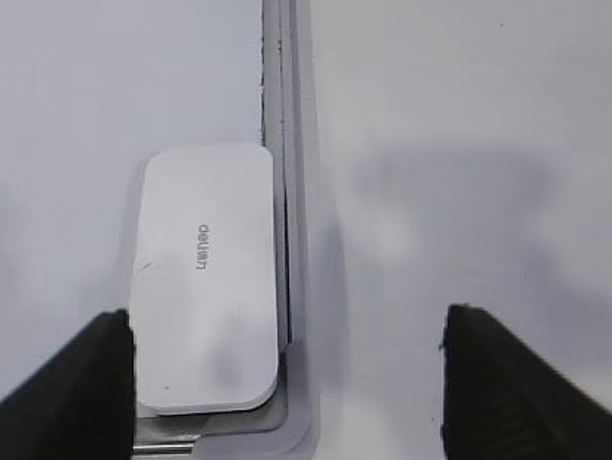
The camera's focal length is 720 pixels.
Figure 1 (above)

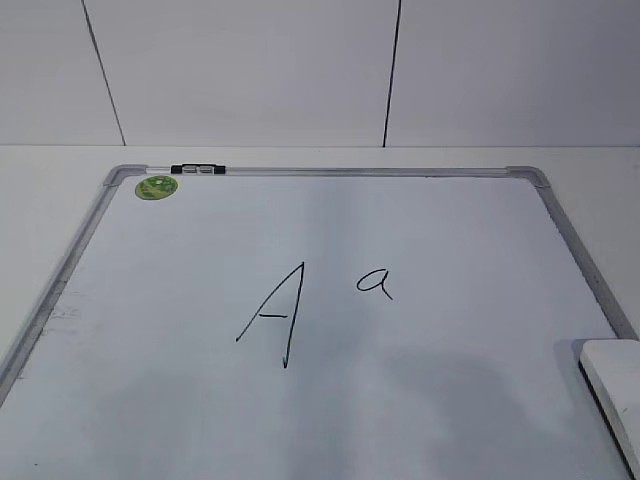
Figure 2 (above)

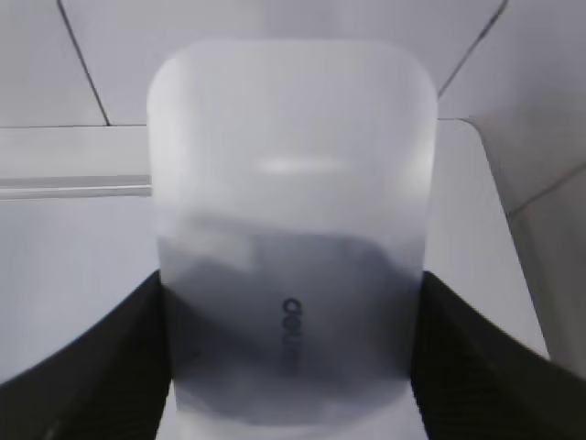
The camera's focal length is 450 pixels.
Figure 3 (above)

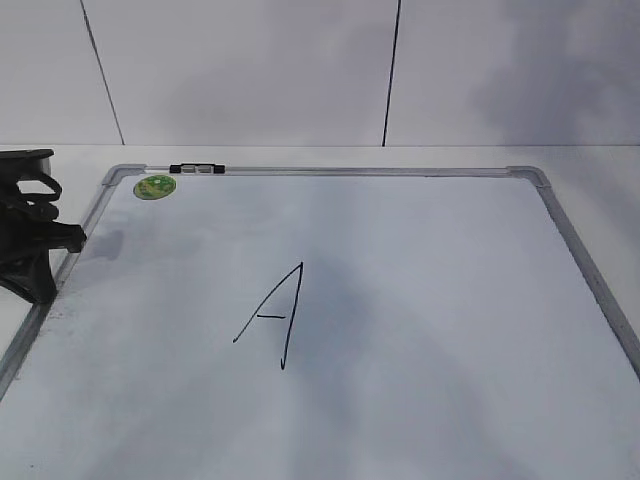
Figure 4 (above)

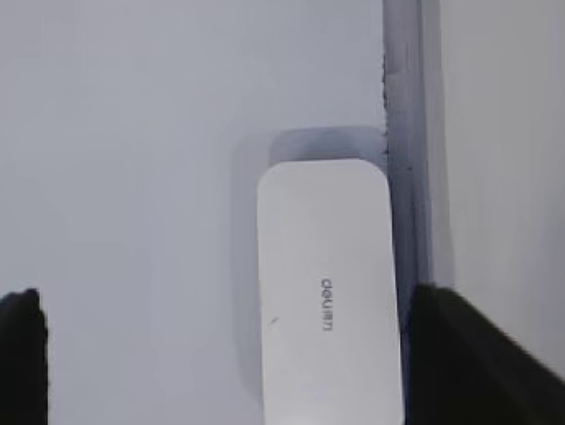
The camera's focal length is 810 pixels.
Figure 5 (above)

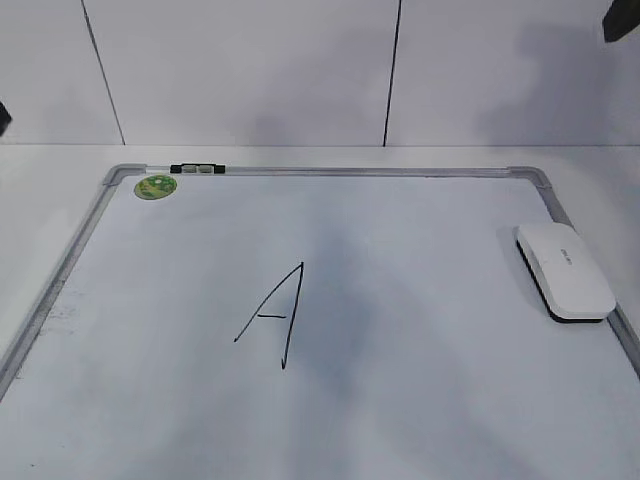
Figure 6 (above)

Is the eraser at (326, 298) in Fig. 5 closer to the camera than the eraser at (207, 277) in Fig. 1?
No.
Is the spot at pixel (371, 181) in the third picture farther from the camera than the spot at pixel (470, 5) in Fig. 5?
No.
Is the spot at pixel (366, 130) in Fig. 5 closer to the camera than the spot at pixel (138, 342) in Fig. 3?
No.
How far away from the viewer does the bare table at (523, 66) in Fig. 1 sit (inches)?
16.8
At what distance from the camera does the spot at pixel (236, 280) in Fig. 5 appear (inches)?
15.8
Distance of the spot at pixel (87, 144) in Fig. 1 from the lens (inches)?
15.4
